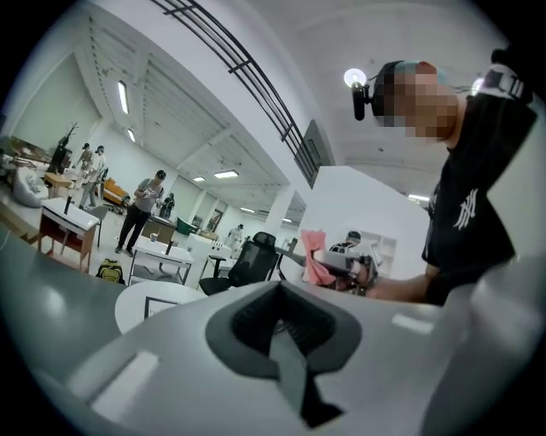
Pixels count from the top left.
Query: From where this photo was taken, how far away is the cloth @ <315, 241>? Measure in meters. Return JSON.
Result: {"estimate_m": 0.22}
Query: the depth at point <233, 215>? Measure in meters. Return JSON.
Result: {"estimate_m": 7.00}
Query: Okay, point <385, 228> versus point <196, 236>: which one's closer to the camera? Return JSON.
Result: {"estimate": "point <385, 228>"}
